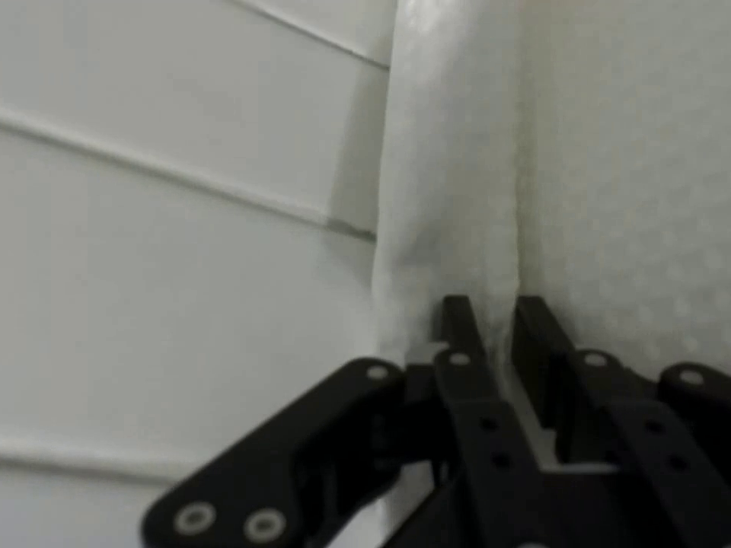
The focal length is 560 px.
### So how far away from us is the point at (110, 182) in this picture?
6.1 inches

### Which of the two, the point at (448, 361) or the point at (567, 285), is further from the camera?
The point at (567, 285)

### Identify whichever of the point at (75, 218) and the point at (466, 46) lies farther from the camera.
The point at (466, 46)

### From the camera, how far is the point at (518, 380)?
6.3 inches

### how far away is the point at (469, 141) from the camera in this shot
6.9 inches

